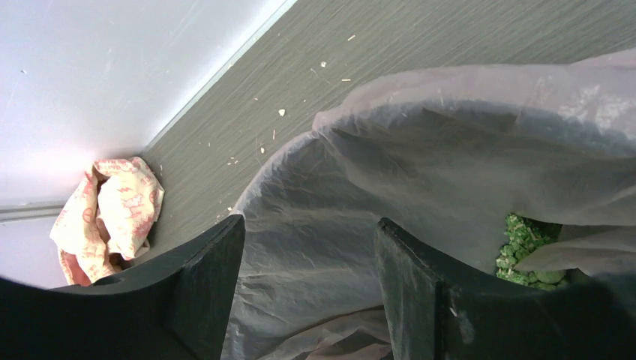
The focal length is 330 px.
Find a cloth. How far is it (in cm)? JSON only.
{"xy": [109, 214], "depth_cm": 63.2}
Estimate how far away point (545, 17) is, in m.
0.295
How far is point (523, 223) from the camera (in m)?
0.253
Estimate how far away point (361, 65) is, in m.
0.400
